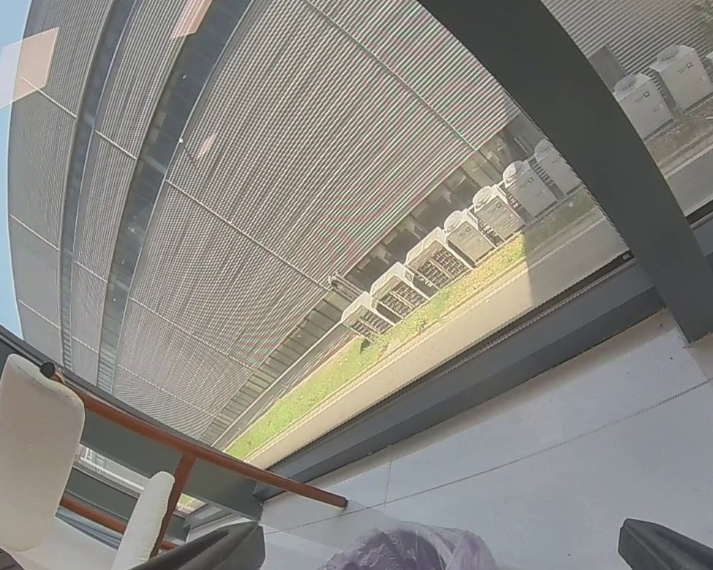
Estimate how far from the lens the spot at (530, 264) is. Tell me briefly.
Measured from the camera, the spot at (530, 264) is 55.4 centimeters away.
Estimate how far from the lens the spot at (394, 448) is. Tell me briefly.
Measured from the camera, the spot at (394, 448) is 77.9 centimeters away.
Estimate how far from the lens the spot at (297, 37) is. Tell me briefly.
Measured from the camera, the spot at (297, 37) is 44.1 centimeters away.
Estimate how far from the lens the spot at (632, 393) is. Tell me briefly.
Measured from the camera, the spot at (632, 393) is 39.7 centimeters away.
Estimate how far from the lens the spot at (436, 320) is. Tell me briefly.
Measured from the camera, the spot at (436, 320) is 68.0 centimeters away.
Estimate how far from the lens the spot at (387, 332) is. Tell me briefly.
Measured from the camera, the spot at (387, 332) is 73.4 centimeters away.
